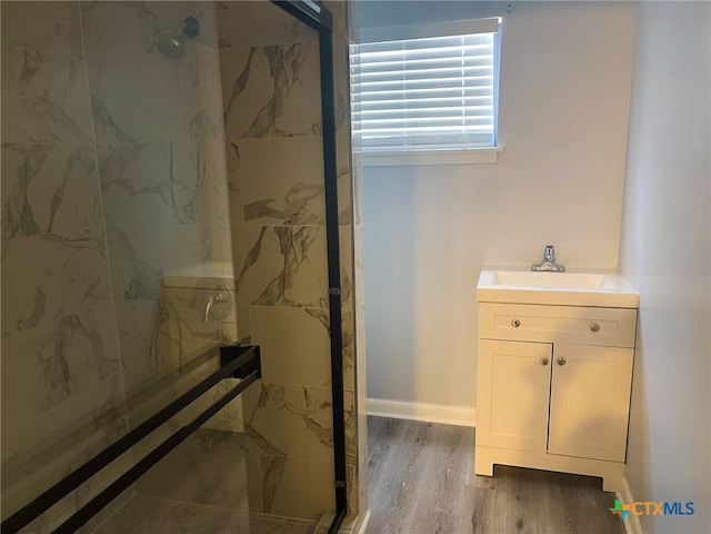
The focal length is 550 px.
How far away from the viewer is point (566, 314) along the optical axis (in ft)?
6.84

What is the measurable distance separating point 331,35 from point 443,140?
1.03 meters

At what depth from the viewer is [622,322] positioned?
6.66ft

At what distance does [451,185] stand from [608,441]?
1.26 meters

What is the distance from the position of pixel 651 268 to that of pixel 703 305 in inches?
20.9

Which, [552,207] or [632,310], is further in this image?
[552,207]

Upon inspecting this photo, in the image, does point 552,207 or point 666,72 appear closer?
point 666,72

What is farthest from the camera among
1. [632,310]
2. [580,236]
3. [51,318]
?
[580,236]

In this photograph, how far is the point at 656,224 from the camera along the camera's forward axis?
1.80 metres

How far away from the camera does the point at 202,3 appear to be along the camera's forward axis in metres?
1.77

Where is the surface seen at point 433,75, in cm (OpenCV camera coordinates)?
(36, -88, 252)

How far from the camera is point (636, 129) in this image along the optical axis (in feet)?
7.10

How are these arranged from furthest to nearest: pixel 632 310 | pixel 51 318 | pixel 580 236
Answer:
1. pixel 580 236
2. pixel 632 310
3. pixel 51 318

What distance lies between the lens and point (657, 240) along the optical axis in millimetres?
1773

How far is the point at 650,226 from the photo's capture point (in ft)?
6.12

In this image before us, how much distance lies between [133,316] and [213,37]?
0.98 m

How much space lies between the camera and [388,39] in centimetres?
252

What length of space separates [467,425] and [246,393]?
132cm

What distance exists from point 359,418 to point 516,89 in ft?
5.11

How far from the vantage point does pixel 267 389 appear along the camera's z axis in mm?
1999

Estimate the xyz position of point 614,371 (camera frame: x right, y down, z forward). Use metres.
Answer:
(0.98, 0.39, 2.07)

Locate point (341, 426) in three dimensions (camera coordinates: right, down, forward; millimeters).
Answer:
(-49, 562, 1936)

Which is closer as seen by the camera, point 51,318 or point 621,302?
point 51,318
